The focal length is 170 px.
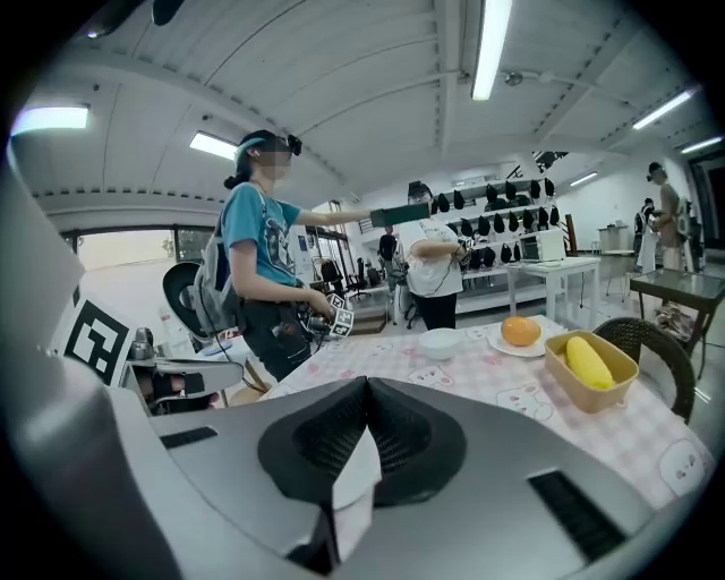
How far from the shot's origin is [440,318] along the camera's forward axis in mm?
1191

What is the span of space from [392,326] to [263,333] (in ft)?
8.046

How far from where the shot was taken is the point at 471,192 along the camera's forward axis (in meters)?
2.002

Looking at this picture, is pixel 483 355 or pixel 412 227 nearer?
pixel 483 355

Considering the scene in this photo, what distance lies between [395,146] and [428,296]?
2.753m

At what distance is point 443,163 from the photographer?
287.3 cm

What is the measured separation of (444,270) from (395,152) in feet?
8.911

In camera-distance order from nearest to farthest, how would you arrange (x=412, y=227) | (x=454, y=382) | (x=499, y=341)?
1. (x=454, y=382)
2. (x=499, y=341)
3. (x=412, y=227)

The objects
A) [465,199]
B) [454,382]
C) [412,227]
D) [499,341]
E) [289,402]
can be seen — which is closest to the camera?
[289,402]

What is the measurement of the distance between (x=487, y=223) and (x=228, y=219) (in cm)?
271.0

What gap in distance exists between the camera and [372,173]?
3079mm

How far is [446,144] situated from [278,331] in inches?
135.85

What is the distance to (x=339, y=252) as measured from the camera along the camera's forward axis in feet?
17.787

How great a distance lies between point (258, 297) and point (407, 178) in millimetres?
4155

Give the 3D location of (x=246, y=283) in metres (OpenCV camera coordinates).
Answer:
(-0.374, -0.032, 0.469)

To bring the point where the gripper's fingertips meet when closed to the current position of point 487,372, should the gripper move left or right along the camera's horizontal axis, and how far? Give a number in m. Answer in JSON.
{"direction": "right", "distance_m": 0.242}

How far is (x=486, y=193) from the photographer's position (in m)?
1.930

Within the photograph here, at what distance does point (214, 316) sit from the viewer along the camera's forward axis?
52.6 cm

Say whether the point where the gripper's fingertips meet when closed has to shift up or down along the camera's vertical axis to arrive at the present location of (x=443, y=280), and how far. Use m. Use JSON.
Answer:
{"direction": "up", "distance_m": 0.146}

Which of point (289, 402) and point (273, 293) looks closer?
point (289, 402)

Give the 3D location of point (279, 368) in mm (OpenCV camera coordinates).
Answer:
(-325, 279, 568)

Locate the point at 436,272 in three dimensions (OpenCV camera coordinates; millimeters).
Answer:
(478, -146, 1113)

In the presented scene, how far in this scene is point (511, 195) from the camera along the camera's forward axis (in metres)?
1.826

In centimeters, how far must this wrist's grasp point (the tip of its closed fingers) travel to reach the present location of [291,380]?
38.3

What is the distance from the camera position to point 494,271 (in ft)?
6.545

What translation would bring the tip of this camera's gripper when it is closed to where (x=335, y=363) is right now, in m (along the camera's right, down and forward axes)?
(-0.083, 0.150, 0.371)
